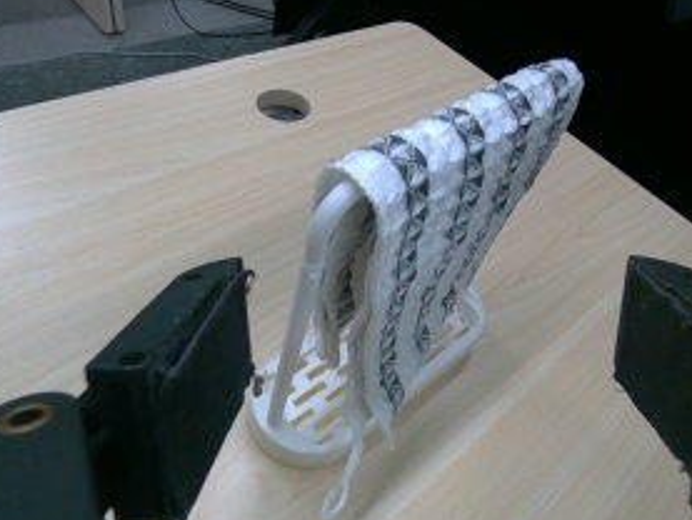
Depth of the cloth at (450, 201) from the viewer?

roughly 19.1 centimeters

Find the real distance, not the image one, between the cloth at (450, 201) and point (81, 41).

roughly 169.3 centimeters

camera to point (328, 21) distance pls

roughly 147.2 centimeters

how far away is point (570, 501) from point (468, 408)

roughly 7.8 centimeters

camera to point (593, 373) distance pls

roughly 36.8 centimeters

Point (570, 501) vs point (341, 18): is the first one farther from the camera? Write 1 for yes and 0 for no.

0

depth from camera for point (81, 41)

roughly 157.3 centimeters

